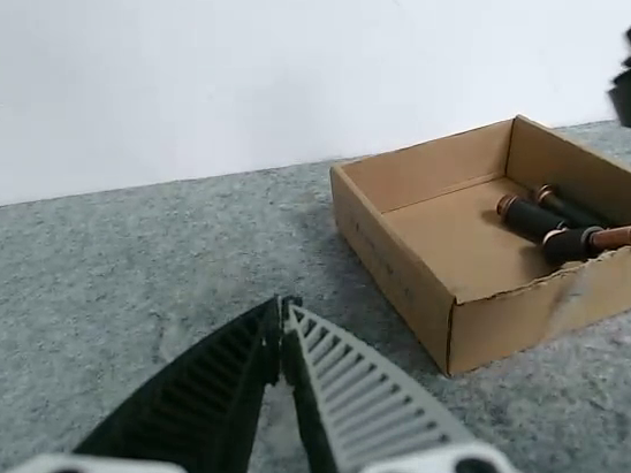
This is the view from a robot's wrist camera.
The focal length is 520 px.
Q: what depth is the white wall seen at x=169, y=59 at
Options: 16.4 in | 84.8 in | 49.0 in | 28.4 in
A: 16.4 in
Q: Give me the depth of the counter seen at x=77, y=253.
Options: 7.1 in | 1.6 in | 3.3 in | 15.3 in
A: 15.3 in
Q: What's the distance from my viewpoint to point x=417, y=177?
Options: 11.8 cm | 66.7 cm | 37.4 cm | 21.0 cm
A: 37.4 cm
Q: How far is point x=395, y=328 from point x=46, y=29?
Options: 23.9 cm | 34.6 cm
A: 34.6 cm
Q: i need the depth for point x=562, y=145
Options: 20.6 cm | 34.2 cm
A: 34.2 cm
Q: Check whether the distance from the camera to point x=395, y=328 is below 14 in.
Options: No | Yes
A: Yes
